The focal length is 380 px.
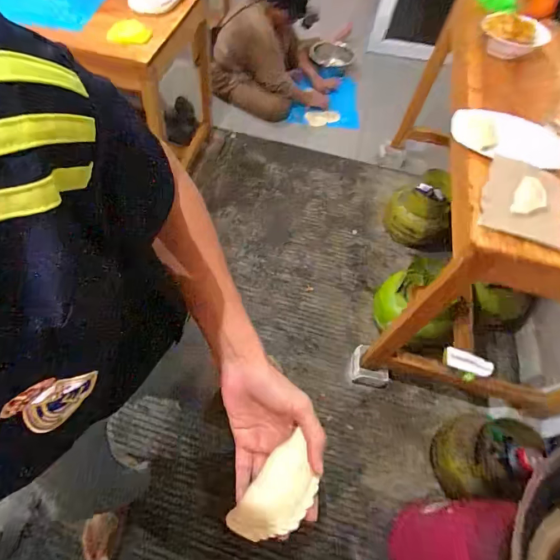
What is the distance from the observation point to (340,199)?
181.5 cm

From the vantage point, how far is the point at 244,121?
2013 mm

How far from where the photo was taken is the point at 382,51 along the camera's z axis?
2.37 metres

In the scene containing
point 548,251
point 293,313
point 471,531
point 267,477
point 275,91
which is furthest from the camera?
point 275,91

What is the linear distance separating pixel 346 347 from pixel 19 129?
138.5 centimetres

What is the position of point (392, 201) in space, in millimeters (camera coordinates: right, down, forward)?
(477, -341, 1679)

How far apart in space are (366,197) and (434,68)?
676mm

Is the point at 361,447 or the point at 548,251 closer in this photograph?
the point at 548,251

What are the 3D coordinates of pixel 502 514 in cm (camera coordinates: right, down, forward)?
(50.7, 53.4, 99.9)

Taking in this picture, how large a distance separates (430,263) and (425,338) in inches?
9.90

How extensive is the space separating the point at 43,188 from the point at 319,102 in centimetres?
228.3

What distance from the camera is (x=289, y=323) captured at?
5.016 ft

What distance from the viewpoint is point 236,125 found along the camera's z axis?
2037mm

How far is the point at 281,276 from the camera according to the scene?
1595 millimetres

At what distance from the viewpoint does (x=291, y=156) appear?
1898 mm

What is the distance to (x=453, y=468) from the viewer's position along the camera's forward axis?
1.15 meters

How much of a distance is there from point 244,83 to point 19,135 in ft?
6.72

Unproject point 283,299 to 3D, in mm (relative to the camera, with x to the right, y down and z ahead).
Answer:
(10, 73, 1557)

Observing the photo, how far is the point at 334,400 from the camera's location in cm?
138.6

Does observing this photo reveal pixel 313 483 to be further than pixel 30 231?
Yes

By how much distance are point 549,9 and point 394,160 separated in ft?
2.94

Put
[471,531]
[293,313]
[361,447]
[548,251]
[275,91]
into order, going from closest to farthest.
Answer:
[548,251], [471,531], [361,447], [293,313], [275,91]

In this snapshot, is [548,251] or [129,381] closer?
[129,381]
